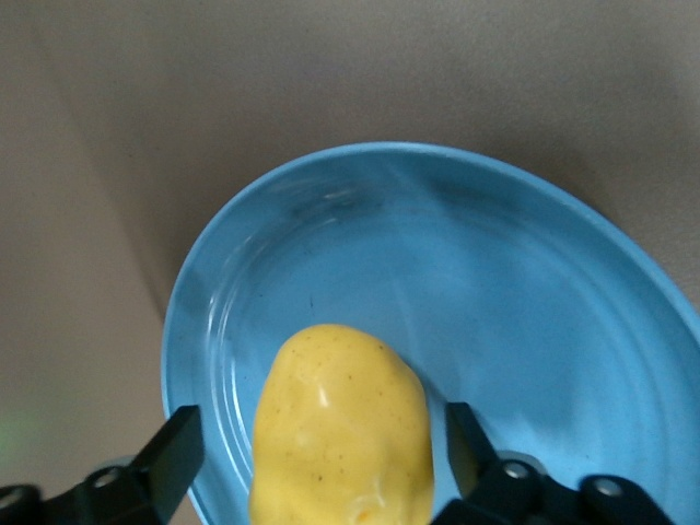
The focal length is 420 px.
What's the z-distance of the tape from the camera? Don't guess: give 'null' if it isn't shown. null
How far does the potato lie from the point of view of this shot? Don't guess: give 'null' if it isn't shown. About 11.9 centimeters
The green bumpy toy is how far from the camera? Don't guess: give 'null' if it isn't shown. null
